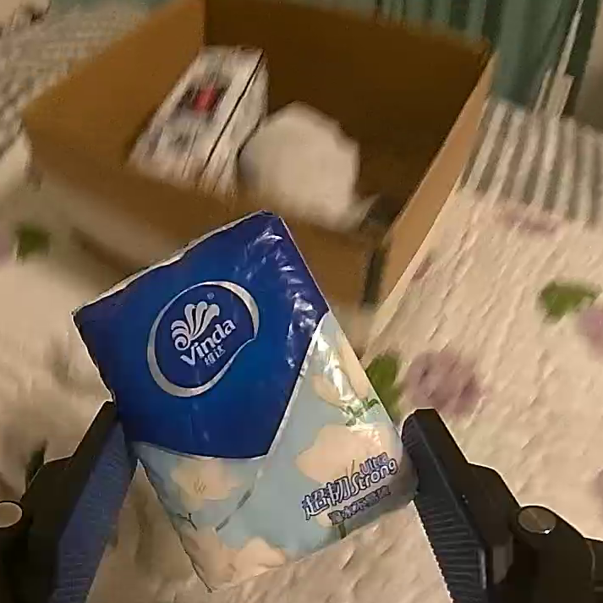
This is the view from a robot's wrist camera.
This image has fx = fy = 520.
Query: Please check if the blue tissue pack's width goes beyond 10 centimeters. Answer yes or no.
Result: No
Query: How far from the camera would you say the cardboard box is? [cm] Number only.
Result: 32.4
